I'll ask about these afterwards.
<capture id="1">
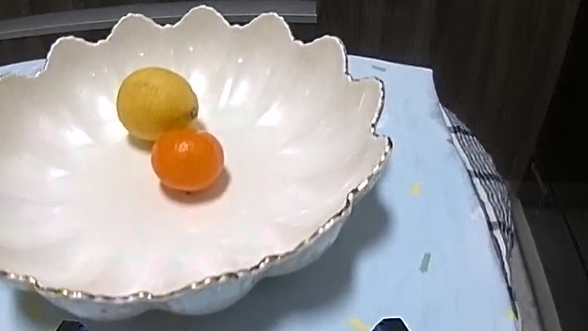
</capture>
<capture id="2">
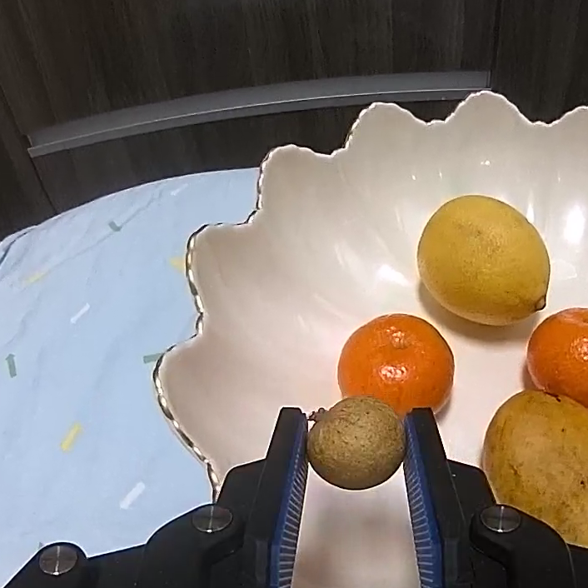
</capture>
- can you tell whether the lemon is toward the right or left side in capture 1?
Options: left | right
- left
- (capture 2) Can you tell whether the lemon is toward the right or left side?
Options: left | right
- right
